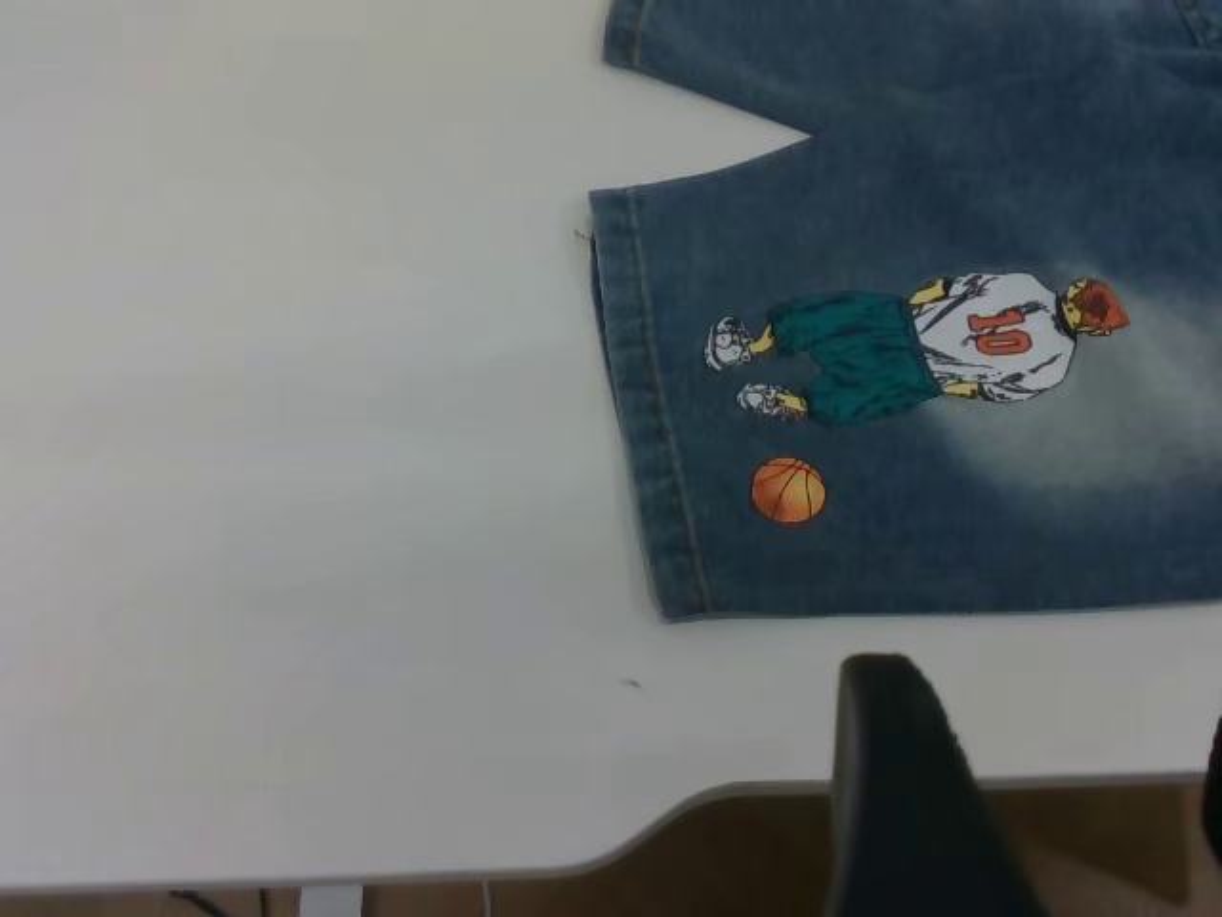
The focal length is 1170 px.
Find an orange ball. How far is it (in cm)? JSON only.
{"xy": [787, 488], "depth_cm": 40.4}
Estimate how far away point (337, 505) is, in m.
0.41
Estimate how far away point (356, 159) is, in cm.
48.5
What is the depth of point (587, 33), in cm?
51.2
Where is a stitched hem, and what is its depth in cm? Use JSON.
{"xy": [669, 530], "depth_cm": 40.0}
